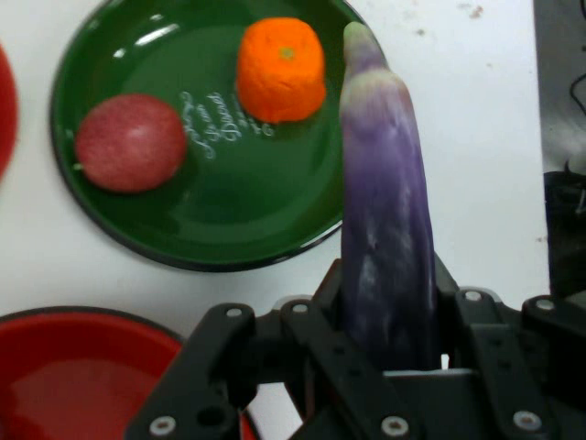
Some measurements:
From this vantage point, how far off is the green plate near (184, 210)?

The camera sees the green plate near (184, 210) at a depth of 34.8 centimetres.

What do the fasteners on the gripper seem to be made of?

They seem to be made of silvery metal.

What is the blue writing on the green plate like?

The writing on the green plate is white rather than blue, and it is in a cursive style.

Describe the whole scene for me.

A black gripper is holding a long purple eggplant above a white table. Beside it, a green plate with a dark rim holds an orange fruit-like item and a round reddish-pink item. Parts of red dishes show at the left, and some dark items are visible beyond the table's edge at the right.

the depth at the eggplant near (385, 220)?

The eggplant near (385, 220) sits 15.8 centimetres from the camera.

